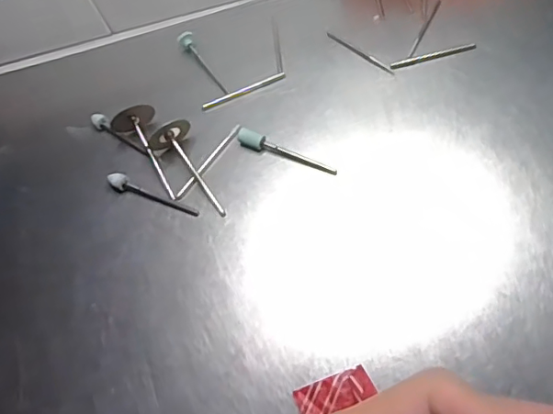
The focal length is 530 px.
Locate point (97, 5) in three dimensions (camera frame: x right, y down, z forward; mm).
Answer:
(-91, -105, 278)

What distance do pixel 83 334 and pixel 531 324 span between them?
174 millimetres

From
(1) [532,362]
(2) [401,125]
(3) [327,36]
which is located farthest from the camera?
(3) [327,36]

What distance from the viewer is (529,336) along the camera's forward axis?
0.194 metres

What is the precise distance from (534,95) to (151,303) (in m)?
0.193

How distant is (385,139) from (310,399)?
112 mm

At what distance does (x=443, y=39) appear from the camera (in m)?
0.255

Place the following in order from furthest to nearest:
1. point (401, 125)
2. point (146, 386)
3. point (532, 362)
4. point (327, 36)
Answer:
1. point (327, 36)
2. point (401, 125)
3. point (146, 386)
4. point (532, 362)

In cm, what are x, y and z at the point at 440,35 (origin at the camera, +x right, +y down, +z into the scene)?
(8.4, -8.7, 25.6)

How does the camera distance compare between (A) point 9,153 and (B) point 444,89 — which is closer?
(B) point 444,89

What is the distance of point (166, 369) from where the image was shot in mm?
214

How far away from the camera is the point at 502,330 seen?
197 mm

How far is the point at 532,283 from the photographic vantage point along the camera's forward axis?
0.201 metres

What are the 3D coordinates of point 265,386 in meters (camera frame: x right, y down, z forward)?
(-0.002, 0.065, 0.205)

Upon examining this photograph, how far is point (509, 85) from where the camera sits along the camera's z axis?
0.779 feet

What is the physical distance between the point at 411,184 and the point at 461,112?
0.045 metres

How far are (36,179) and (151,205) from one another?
0.202 ft

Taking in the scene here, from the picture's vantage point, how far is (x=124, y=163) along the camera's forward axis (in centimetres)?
25.5

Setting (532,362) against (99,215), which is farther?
(99,215)

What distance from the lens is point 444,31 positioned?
25.7 centimetres

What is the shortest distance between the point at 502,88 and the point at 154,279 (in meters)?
0.177

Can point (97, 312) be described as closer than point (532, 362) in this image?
No

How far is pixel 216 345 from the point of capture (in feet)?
0.704
